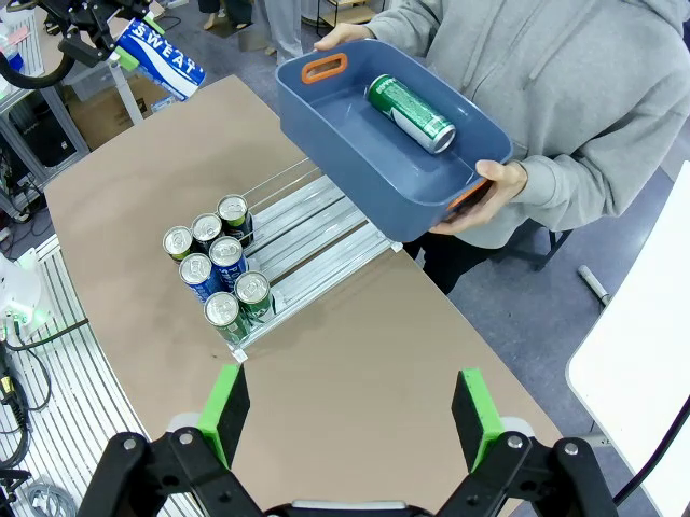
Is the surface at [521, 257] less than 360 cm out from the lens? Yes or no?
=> yes
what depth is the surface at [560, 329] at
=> 170.9 cm
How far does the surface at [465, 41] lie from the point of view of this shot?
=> 52.3 cm
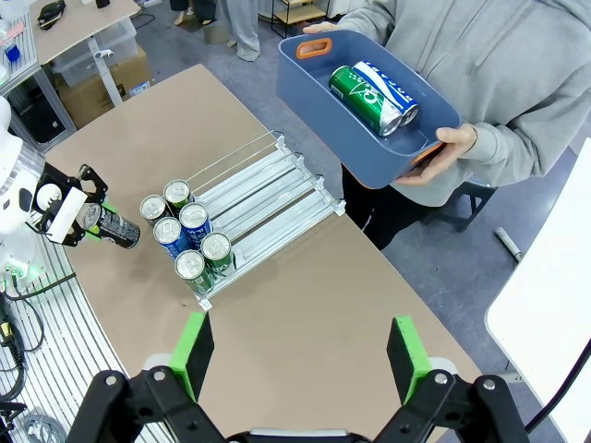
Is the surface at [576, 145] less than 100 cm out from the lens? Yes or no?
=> no
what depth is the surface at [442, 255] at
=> 175.1 cm
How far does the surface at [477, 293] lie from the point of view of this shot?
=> 168.1 cm
